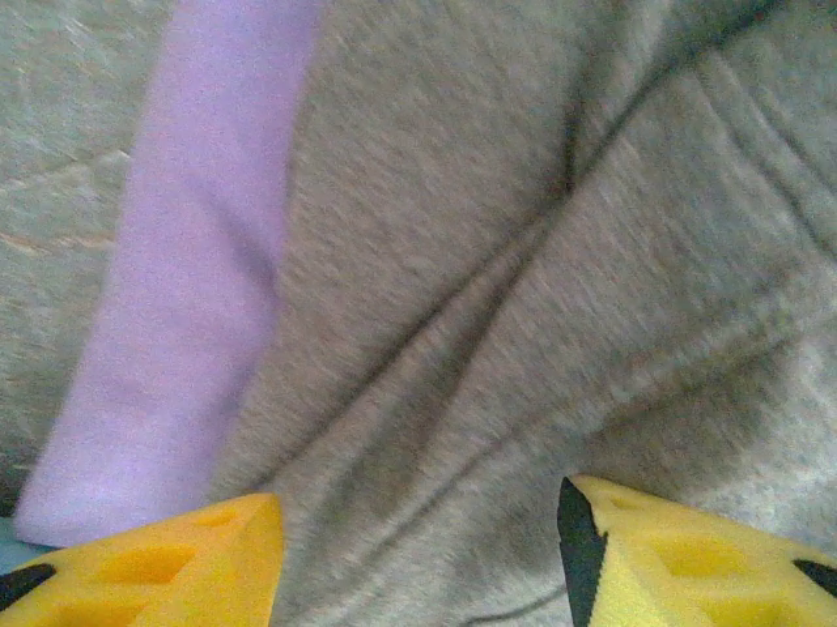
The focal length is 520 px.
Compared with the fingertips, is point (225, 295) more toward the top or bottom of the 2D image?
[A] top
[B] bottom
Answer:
A
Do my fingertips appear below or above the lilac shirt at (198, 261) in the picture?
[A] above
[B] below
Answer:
B
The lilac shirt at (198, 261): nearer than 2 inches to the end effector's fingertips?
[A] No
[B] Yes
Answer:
A
